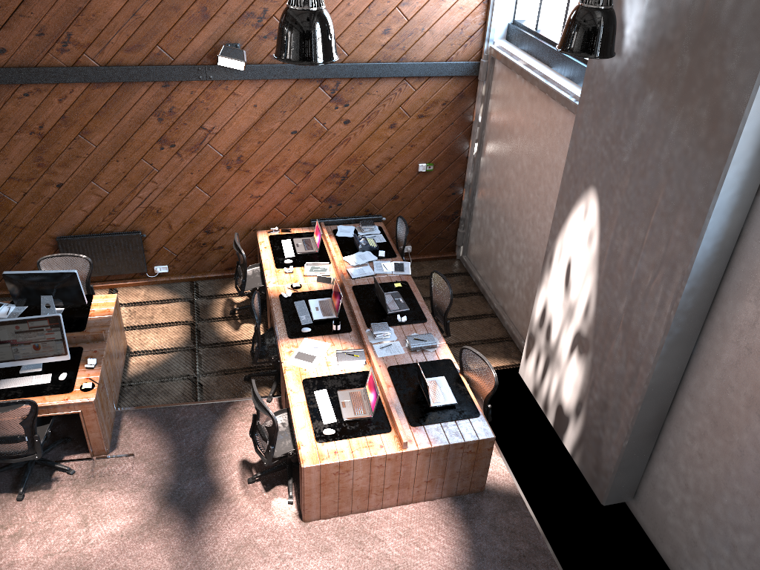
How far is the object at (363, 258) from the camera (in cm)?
831.1
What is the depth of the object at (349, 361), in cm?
662.6
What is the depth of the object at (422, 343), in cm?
694.6
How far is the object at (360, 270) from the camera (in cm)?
803.3
